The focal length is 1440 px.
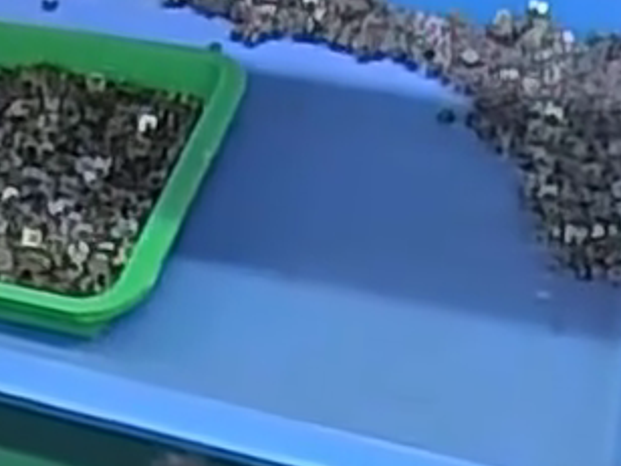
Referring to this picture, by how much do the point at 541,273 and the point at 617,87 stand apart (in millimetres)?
133

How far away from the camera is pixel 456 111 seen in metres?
0.63

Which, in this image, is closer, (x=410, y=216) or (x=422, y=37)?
(x=410, y=216)

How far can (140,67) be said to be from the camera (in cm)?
61.5

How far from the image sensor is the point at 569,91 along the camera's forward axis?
0.65 m

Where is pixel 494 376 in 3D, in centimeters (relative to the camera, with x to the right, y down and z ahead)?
(6.4, 5.0, 52.0)

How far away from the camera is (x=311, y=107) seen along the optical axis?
0.62 m

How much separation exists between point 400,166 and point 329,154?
2.9cm

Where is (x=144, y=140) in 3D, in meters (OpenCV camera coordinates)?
(-0.067, -0.037, 0.580)

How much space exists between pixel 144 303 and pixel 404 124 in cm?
15.8

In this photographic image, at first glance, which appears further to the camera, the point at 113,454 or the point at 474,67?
the point at 474,67

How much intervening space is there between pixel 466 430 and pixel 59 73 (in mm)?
240

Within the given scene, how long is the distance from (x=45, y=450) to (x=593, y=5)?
0.34 meters

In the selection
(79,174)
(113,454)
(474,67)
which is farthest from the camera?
(474,67)

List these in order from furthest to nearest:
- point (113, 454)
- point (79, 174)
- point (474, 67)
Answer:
point (474, 67) > point (79, 174) > point (113, 454)

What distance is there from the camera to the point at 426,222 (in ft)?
1.88

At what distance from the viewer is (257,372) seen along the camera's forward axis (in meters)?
0.51

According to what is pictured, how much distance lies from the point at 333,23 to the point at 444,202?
0.14 metres

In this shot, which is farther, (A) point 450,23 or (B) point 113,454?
(A) point 450,23

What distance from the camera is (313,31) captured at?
675mm

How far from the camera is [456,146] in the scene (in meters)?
0.61

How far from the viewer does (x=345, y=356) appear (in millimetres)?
523

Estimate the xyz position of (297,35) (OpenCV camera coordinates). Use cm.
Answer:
(-0.6, -9.2, 67.3)
